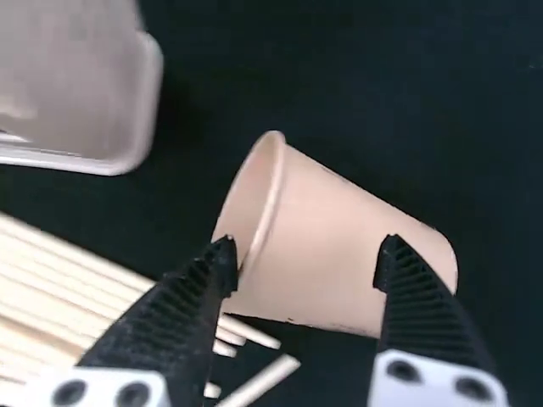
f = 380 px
Q: closest to cam between the point at (x=381, y=83) and the point at (x=451, y=374)?
A: The point at (x=451, y=374) sits closer.
Q: Estimate how far from the lens the point at (x=318, y=365) is.
A: Roughly 191 millimeters from the viewpoint.
Q: Could you estimate how far the point at (x=112, y=315) is from the camera?
A: About 178 millimeters from the camera.
Q: what is distance of the point at (x=209, y=17) to the camera
A: It's about 193 millimeters away.
